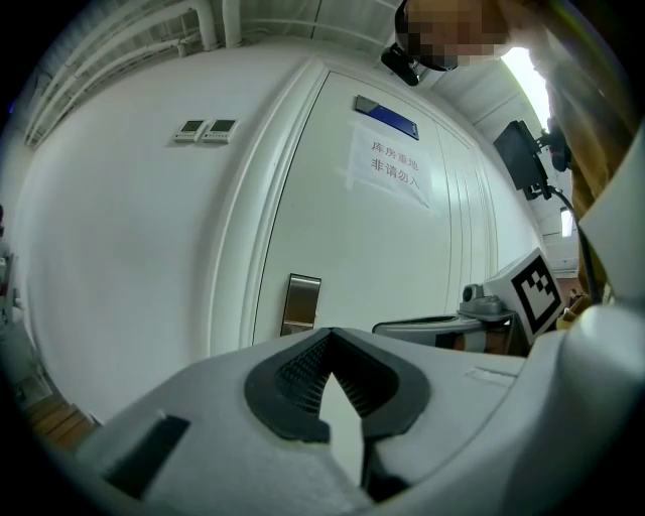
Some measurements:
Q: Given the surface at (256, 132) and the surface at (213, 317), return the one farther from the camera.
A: The surface at (256, 132).
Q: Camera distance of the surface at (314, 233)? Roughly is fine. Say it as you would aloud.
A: Thirty-five centimetres.
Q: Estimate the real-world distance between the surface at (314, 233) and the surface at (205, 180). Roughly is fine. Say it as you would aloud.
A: Thirty centimetres.
